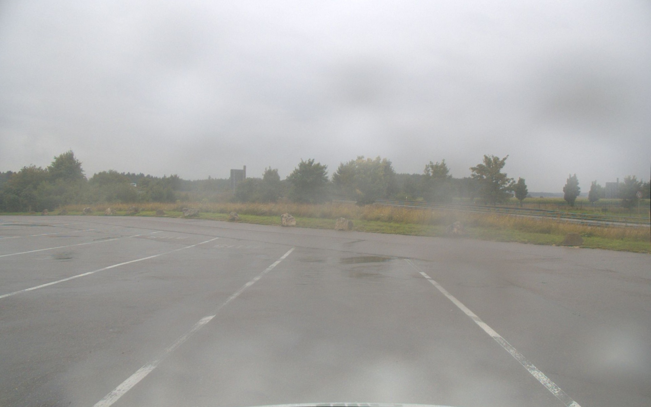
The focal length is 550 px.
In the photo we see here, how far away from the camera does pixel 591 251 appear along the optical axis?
16.9 metres

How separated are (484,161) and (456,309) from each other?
68.9 meters

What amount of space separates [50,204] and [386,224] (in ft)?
212

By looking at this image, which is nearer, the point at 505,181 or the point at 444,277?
the point at 444,277

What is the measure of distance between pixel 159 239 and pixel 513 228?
14.7 metres

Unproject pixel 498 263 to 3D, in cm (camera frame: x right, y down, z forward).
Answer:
(434, 156, 1421)

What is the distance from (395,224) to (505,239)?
23.7 feet

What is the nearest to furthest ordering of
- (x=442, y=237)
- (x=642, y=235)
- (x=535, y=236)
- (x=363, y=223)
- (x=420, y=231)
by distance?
1. (x=642, y=235)
2. (x=535, y=236)
3. (x=442, y=237)
4. (x=420, y=231)
5. (x=363, y=223)

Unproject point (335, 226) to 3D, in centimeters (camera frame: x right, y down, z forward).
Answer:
(24, 129, 2788)

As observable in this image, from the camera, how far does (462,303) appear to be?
8453mm

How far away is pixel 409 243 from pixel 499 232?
484 centimetres

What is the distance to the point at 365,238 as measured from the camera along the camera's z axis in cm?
2238

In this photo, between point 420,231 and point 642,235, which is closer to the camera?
point 642,235

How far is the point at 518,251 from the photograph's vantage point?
1724 centimetres

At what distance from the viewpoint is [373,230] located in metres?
26.4

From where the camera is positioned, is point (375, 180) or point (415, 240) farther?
point (375, 180)

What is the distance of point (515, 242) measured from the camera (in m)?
20.5

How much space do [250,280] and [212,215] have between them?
93.2 feet

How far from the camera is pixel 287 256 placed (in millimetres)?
16227

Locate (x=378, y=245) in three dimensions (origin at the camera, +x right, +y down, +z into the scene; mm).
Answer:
(1706, 1554, 19733)

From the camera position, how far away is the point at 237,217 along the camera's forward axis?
113 feet

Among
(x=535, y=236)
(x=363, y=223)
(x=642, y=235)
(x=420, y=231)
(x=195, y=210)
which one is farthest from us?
(x=195, y=210)

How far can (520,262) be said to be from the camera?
1454cm
